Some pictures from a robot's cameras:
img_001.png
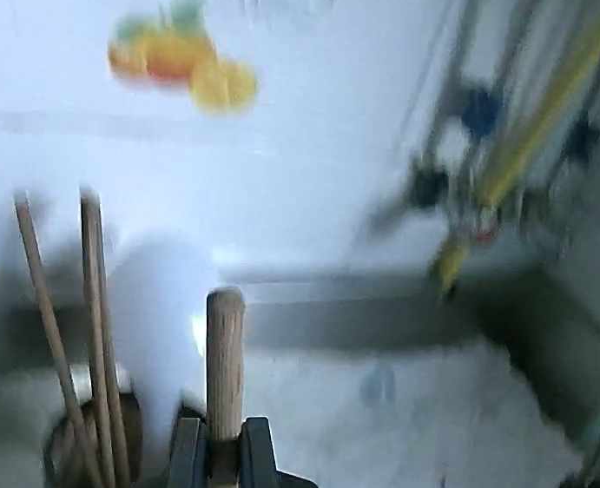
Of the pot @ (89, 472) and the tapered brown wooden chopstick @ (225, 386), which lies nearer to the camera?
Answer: the tapered brown wooden chopstick
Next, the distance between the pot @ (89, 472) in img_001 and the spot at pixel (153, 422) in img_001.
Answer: 49 mm
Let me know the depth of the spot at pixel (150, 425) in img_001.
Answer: 283 mm
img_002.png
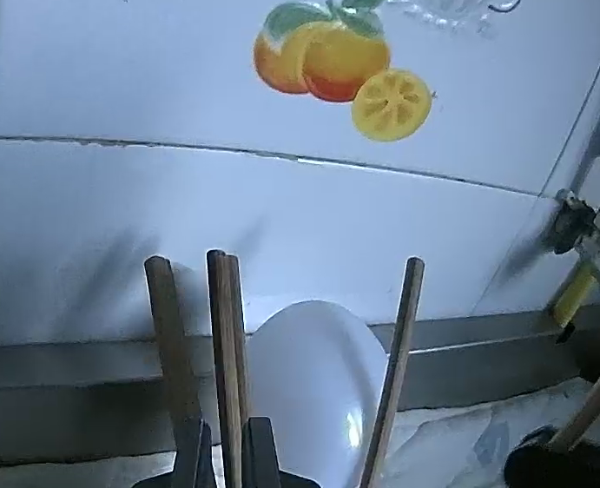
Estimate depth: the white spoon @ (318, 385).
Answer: 219 mm
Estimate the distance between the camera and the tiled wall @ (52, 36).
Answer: 164 mm
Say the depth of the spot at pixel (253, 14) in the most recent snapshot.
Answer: 193 mm
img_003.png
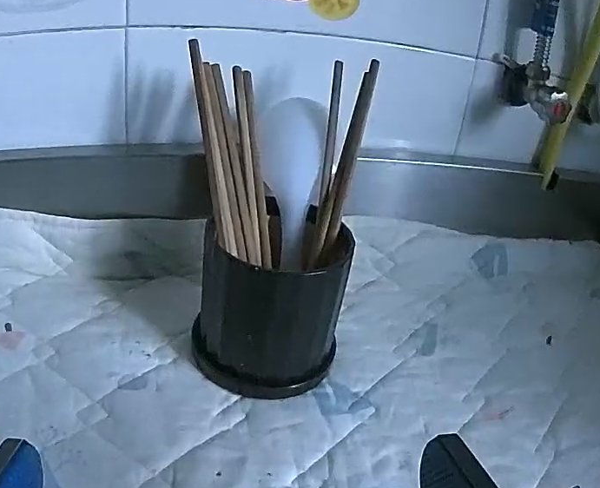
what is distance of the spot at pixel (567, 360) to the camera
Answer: 465 mm
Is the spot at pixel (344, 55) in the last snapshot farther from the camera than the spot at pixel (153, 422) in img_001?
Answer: yes
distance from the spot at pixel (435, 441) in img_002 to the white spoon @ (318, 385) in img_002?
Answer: 208 mm
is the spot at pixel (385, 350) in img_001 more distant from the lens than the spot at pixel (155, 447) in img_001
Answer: yes
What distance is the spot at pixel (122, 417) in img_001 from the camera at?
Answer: 276 mm
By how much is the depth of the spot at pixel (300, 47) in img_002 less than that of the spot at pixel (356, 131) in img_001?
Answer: 185 mm
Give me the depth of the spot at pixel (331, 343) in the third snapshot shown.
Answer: 423 mm
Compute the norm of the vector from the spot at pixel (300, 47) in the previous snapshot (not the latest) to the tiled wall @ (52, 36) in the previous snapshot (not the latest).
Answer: 97 mm
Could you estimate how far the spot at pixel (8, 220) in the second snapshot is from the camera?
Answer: 196 mm
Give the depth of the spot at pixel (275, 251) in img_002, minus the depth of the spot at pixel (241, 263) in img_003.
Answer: -59 mm
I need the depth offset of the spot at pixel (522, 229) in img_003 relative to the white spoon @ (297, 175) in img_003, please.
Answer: 187 mm
